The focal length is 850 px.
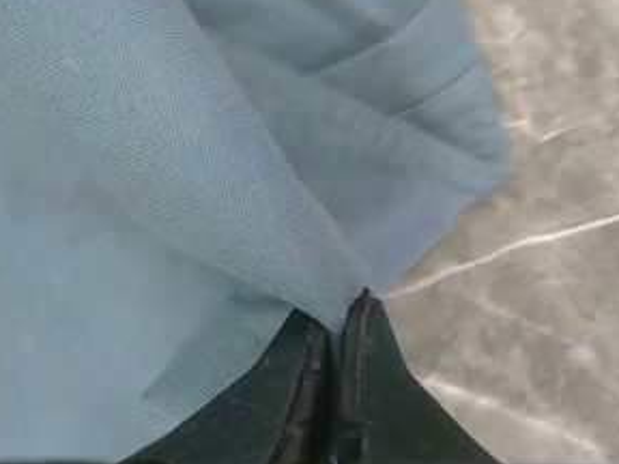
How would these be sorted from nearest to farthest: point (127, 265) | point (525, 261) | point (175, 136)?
1. point (175, 136)
2. point (127, 265)
3. point (525, 261)

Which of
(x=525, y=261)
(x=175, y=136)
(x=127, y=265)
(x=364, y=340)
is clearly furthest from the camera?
(x=525, y=261)

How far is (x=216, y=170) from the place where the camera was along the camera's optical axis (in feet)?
0.522

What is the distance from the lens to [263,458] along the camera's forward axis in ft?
0.262

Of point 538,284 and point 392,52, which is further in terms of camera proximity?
point 538,284

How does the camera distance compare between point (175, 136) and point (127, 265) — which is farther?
point (127, 265)

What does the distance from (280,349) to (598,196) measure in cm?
17.6

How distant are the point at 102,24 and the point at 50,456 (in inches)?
5.51

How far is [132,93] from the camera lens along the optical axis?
0.156 m

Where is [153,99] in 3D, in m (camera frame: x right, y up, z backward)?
(-0.028, 0.024, -0.156)

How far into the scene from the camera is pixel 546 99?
0.828 feet

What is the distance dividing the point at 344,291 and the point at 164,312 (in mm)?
103

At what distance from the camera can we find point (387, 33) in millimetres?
236

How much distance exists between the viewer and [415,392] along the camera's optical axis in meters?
0.098

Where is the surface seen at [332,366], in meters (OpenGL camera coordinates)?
(0.003, -0.018, -0.112)

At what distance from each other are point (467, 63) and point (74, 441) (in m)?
0.157

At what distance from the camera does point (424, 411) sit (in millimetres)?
93

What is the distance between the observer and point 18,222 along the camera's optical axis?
0.755 ft

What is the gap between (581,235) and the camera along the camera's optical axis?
0.862ft

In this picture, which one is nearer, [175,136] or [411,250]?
[175,136]

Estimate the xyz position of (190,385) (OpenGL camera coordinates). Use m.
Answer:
(-0.033, -0.043, -0.239)

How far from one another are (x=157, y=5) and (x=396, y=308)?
0.441ft

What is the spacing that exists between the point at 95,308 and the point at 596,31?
0.550 ft
